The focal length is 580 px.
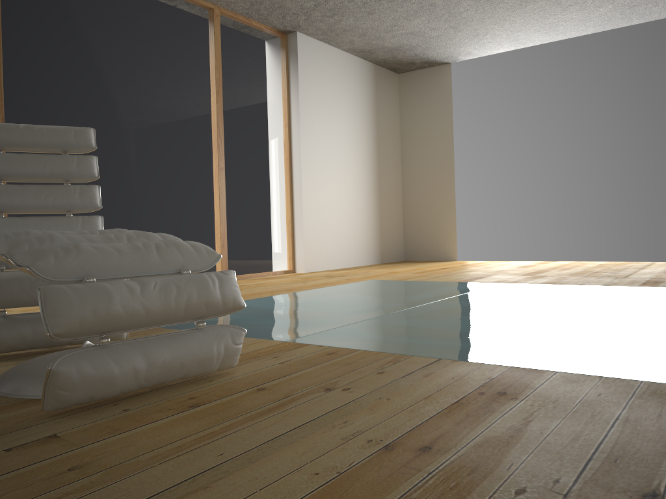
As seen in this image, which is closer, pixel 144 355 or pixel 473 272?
pixel 144 355

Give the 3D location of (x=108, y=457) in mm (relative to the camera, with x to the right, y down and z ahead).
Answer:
(-416, 417, 1068)

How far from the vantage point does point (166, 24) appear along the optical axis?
15.4ft

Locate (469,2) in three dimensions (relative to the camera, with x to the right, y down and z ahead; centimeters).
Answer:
(124, -208, 522)

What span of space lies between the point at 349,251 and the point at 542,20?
10.2 ft

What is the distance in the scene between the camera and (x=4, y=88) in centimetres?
364

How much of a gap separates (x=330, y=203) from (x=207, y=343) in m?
4.69

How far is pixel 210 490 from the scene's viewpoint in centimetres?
91

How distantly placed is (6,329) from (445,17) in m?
4.87

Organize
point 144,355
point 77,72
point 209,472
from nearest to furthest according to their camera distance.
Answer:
point 209,472
point 144,355
point 77,72

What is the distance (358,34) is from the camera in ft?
19.6

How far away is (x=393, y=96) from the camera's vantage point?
292 inches

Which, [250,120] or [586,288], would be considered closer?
[586,288]

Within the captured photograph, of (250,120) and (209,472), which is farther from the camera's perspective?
(250,120)

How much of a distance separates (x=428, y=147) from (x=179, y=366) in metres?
6.19

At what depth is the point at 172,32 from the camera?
4.73 metres

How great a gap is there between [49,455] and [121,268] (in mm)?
551

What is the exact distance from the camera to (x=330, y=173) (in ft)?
20.5

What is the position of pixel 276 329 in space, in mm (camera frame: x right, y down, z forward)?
(-237, 411, 2427)

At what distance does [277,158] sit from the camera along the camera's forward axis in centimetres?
576

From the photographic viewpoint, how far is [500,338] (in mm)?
2089

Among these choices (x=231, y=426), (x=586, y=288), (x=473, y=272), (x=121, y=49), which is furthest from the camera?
(x=473, y=272)

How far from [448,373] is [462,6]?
4.55m
